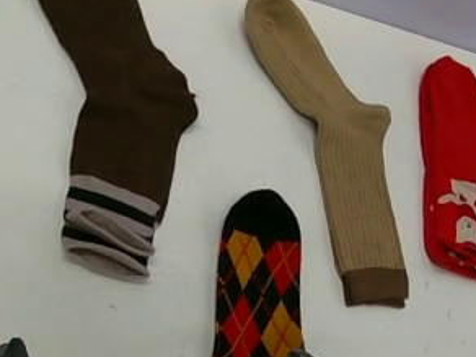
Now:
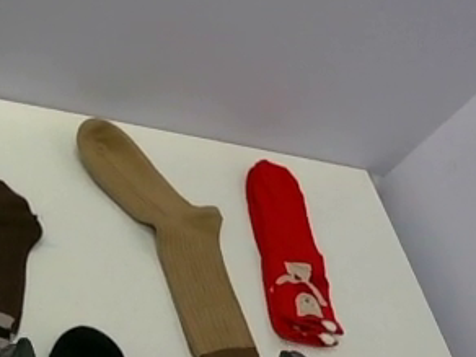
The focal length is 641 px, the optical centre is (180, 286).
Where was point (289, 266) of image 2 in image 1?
[455, 184]
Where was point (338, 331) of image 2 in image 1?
out of view
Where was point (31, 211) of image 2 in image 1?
[189, 89]
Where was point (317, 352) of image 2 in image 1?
[470, 286]
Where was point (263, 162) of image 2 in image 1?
[445, 58]
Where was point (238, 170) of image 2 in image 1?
[416, 65]
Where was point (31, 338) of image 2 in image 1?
[175, 228]
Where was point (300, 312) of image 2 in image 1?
[459, 237]
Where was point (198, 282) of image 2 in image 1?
[354, 190]
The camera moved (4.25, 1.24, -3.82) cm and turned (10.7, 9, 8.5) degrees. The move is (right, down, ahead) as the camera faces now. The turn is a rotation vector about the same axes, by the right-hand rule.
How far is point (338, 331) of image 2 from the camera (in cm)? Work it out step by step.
Match in image 1: out of view, so can't triangulate
Depth by eye ≈ 70.6 cm
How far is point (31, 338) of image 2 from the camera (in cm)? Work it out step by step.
Match in image 1: (175, 228)
Lens distortion: small
With the camera's turn undone = (175, 228) rotated by (-10.7, -9, -8.5) degrees = (74, 357)
Shift in x = 74 - 31 = 43 px
Pixels from centre = 74 - 180 = -106 px
Depth = (focal length · move right - pixels from centre · move ahead) / shift = (641 · 4.25 - (-106) · (-3.82)) / 43 = (2724.25 - 404.92) / 43 = 2319.33 / 43 = 53.9 cm
